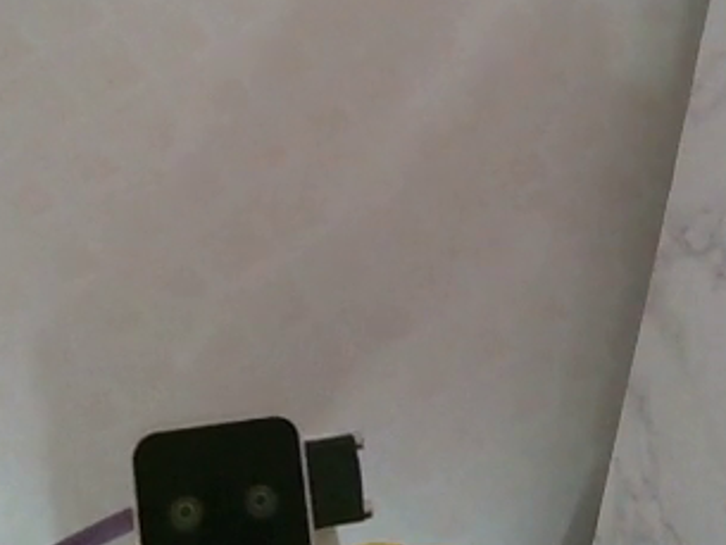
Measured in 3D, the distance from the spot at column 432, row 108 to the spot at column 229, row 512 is 480 millimetres.
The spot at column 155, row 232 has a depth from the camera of 654 millimetres.
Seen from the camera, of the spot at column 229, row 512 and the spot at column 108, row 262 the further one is the spot at column 108, row 262.
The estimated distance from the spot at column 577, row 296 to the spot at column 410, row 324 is 126 millimetres.
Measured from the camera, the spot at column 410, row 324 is 677 millimetres away.
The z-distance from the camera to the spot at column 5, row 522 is 658 millimetres.
